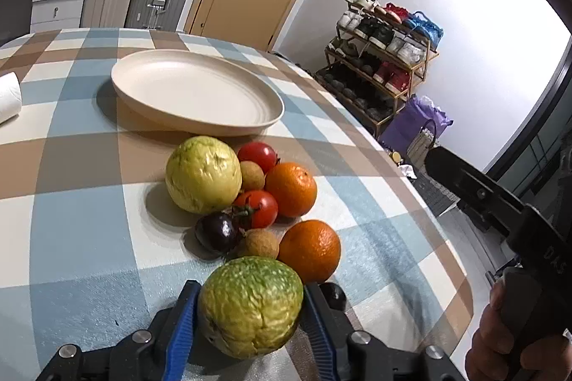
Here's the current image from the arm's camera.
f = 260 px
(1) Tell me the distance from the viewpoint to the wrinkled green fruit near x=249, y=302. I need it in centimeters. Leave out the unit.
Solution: 9.6
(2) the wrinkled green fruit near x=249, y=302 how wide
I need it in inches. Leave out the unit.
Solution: 1.6
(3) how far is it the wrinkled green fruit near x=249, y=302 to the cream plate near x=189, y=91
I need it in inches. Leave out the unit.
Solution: 10.0
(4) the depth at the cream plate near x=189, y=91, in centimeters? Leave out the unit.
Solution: 26.3
